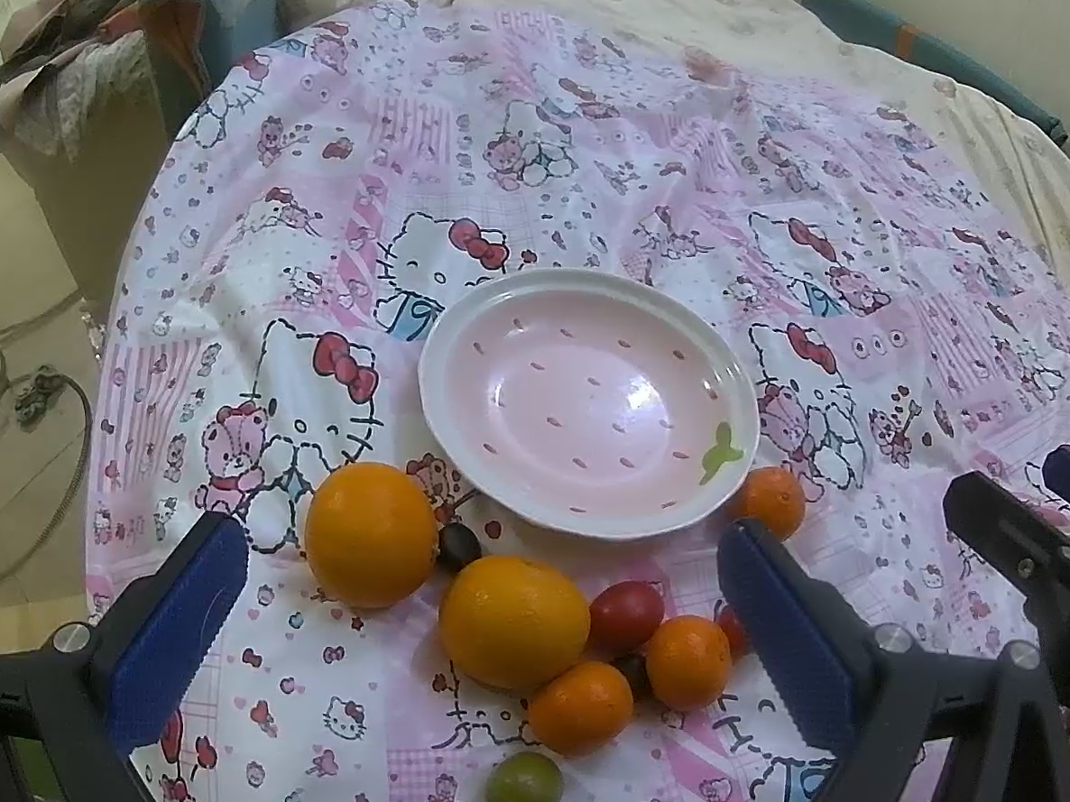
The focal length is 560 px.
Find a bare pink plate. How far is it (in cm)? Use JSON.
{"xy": [587, 403], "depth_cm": 32.9}
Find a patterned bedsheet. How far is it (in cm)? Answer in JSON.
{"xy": [567, 160], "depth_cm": 47.4}
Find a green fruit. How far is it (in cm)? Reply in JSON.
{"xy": [522, 787], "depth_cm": 16.2}
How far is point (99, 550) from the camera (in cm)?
26.3
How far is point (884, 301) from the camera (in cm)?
38.3
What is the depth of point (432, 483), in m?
0.28
